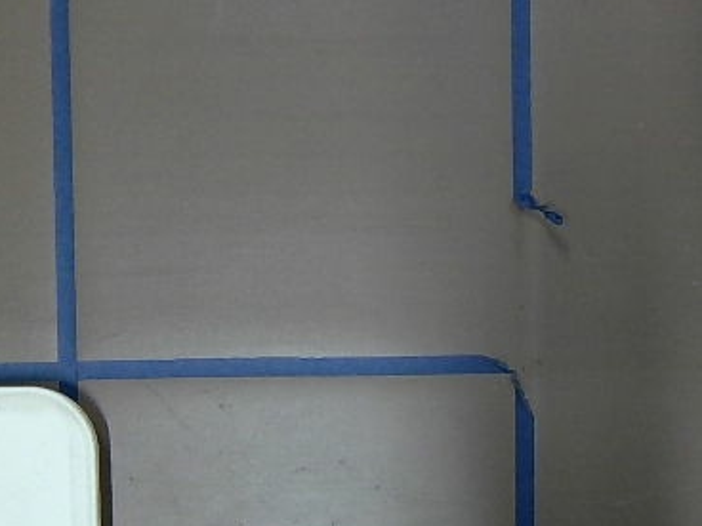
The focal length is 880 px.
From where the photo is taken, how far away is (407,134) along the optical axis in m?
0.468

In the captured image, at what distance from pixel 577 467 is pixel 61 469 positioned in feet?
0.892

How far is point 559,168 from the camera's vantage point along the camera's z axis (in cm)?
45.8

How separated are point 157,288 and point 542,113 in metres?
0.223

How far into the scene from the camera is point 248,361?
1.557 feet

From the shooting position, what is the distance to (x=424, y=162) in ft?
1.531

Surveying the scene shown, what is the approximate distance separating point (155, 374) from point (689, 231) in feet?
0.957

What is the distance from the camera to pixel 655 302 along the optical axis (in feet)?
1.480

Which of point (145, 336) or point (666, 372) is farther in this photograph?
point (145, 336)

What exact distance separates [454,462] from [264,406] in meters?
0.105

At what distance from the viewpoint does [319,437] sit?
18.48 inches

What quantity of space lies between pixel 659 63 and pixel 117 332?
318 millimetres

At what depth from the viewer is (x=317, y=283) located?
472mm

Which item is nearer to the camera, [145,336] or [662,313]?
[662,313]

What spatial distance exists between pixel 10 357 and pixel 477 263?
0.252m

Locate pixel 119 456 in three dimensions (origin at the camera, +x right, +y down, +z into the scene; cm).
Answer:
(-12.2, 10.3, 48.1)

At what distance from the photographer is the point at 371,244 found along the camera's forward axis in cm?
46.9

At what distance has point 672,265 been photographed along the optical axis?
0.450 m

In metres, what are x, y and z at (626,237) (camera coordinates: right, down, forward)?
(0.144, -0.014, 0.454)

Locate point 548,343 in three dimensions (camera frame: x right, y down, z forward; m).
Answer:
(0.104, 0.043, 0.457)
